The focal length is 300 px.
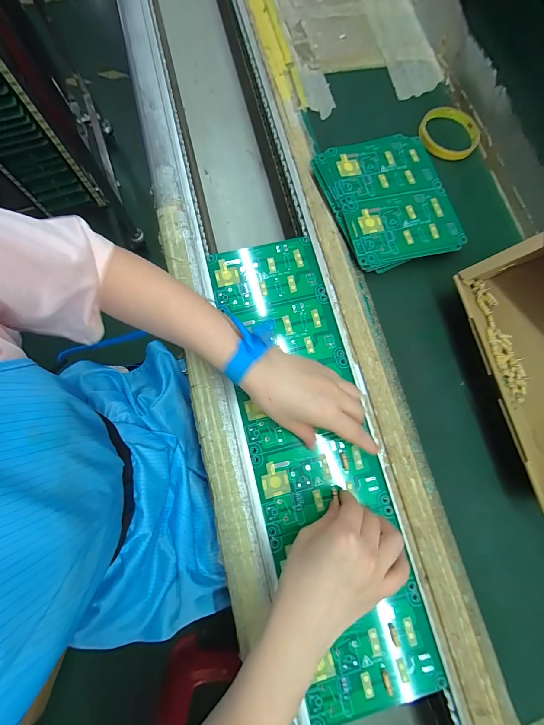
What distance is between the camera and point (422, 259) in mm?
375

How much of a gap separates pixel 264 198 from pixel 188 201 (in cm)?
17.2

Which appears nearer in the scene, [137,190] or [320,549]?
[320,549]

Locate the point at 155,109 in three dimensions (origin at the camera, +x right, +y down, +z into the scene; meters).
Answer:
(-0.167, -0.365, 0.434)

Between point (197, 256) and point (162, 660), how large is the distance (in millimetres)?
1103

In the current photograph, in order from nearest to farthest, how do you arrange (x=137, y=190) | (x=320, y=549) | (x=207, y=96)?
(x=320, y=549), (x=207, y=96), (x=137, y=190)

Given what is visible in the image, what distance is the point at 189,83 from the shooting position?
2.026ft

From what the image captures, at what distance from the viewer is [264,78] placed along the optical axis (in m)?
0.455

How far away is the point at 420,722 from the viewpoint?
38.5 cm

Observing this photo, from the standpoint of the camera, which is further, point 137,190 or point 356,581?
point 137,190

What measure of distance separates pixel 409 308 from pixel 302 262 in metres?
0.147

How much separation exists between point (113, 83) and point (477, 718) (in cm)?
237.2

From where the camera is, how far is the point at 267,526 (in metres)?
0.320

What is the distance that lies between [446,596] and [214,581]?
29.3 cm

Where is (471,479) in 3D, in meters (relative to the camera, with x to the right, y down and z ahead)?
(0.216, 0.128, 0.328)

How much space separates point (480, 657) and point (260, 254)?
484mm

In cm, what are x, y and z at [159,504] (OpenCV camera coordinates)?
(-15.0, 19.0, 40.5)

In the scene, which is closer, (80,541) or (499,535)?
(80,541)

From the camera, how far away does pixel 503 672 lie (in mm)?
289

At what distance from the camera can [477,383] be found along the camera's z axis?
34.7 centimetres

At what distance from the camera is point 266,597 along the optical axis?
0.965 ft

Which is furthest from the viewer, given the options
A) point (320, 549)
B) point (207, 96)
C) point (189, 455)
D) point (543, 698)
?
point (207, 96)

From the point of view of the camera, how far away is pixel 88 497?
0.825 ft
